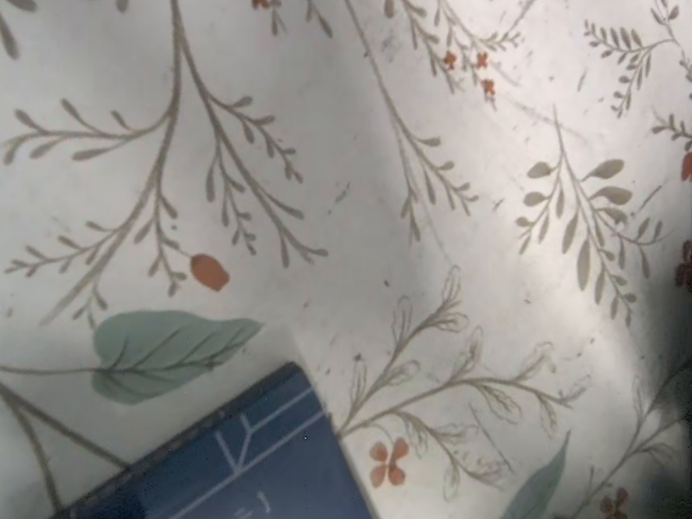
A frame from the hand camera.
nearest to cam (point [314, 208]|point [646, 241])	point [314, 208]
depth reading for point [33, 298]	95 millimeters
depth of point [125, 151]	101 millimeters
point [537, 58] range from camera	144 millimeters
